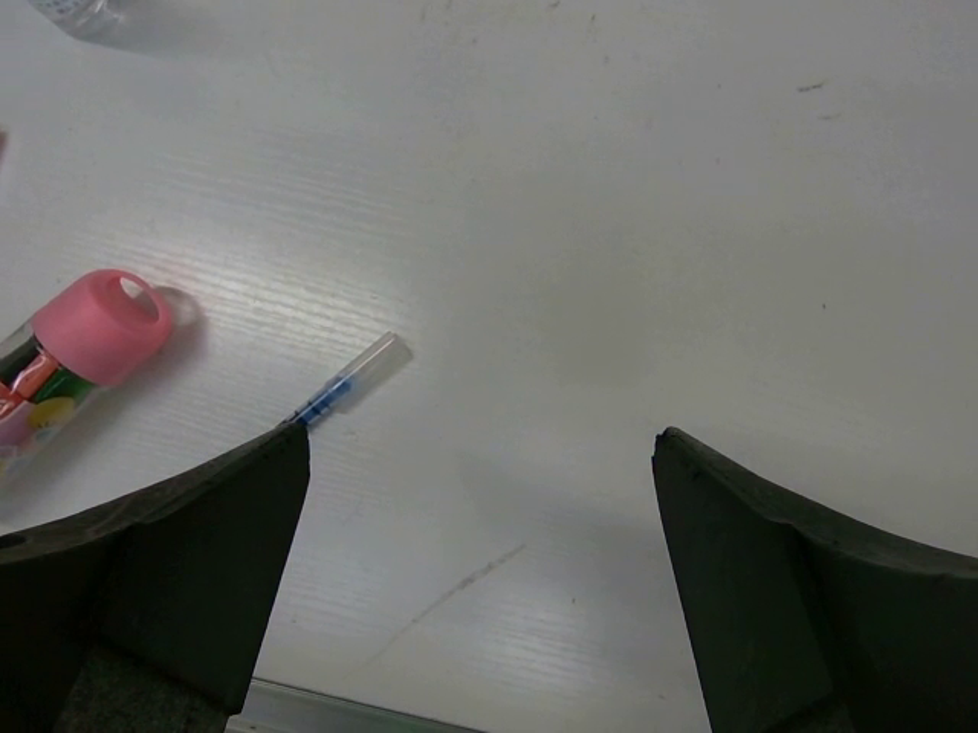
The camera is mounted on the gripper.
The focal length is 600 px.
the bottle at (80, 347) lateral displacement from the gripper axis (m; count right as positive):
-0.17
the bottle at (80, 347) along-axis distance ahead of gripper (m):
0.08
